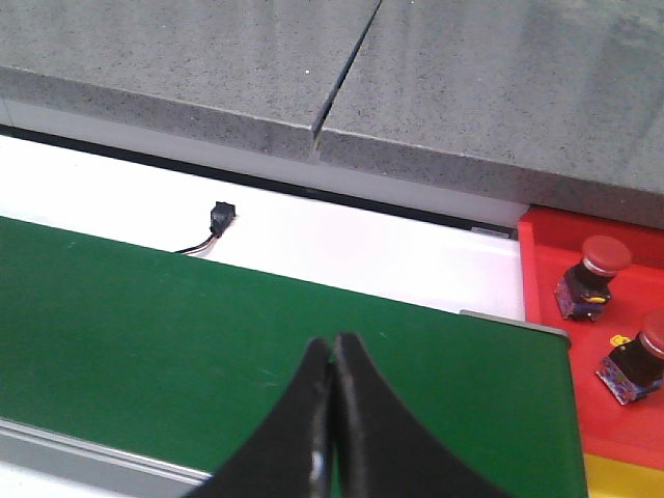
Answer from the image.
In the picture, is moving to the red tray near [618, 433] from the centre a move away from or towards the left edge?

away from

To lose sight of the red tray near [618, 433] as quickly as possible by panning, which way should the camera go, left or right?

left

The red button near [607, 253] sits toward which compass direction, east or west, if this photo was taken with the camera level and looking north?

east

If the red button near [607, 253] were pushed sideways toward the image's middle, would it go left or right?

left

